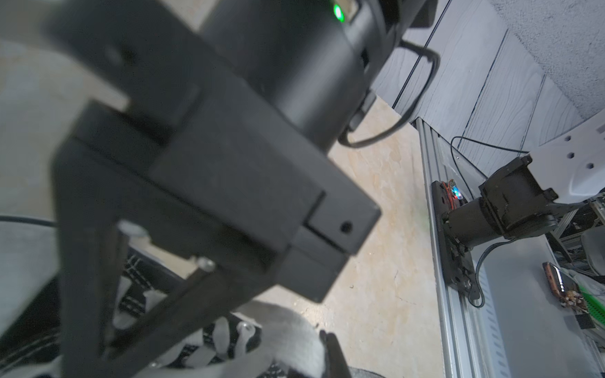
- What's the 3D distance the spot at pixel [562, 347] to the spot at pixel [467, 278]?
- Approximately 29 cm
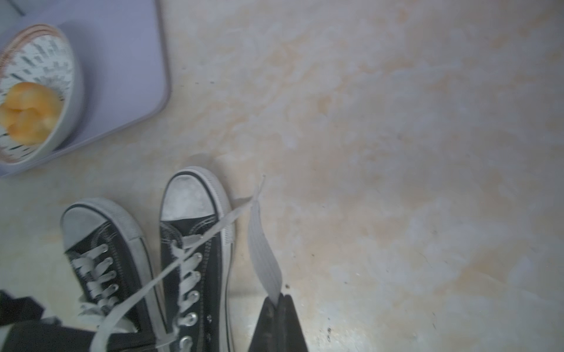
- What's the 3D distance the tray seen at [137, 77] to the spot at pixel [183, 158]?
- Approximately 14 cm
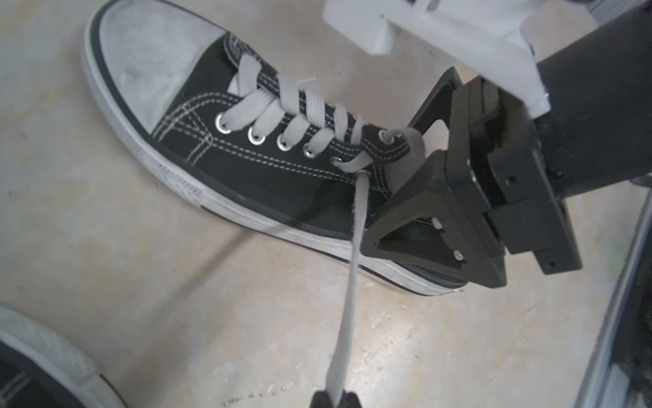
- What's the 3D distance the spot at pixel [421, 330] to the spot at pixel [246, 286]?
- Approximately 12 cm
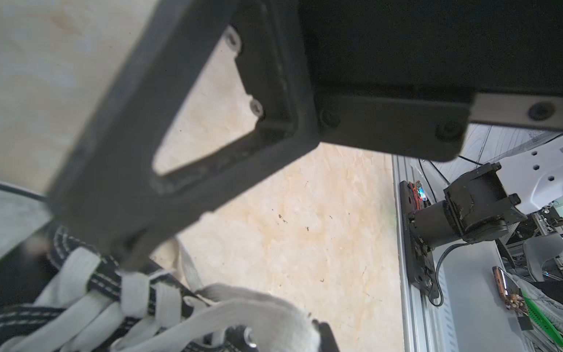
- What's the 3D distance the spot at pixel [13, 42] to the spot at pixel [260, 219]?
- Approximately 19 cm
